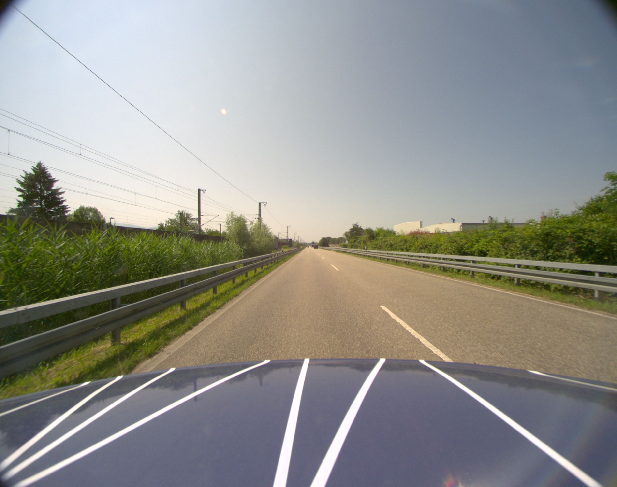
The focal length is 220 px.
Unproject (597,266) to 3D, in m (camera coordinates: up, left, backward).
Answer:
(-0.68, -8.68, -6.73)

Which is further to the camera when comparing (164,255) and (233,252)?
(233,252)

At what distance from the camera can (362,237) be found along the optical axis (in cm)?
3118

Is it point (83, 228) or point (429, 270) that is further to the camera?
point (429, 270)

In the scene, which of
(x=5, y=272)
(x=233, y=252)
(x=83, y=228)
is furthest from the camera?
(x=233, y=252)

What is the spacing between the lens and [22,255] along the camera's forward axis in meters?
4.24

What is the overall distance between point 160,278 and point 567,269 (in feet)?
37.6

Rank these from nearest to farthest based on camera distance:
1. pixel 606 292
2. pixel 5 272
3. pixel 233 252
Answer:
pixel 5 272 → pixel 606 292 → pixel 233 252

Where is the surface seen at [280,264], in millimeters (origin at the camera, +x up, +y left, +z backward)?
(-1777, 2297, -18629)

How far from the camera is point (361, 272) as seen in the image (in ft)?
41.1

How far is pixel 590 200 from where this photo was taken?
950 cm

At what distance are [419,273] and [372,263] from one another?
22.0 feet

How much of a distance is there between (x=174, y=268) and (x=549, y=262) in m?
13.3

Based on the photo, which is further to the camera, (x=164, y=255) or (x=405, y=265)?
(x=405, y=265)

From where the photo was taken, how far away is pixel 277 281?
1067 cm

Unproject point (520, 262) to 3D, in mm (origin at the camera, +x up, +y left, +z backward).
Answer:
(-729, -8023, -8471)

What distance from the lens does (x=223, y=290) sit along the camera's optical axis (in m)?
9.17

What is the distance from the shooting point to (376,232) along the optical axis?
2882cm

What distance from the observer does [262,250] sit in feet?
69.5

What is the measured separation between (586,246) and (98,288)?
13203mm

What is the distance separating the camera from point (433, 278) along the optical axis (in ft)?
32.3

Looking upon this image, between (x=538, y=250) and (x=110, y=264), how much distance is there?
13299 millimetres

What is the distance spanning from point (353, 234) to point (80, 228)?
35260mm
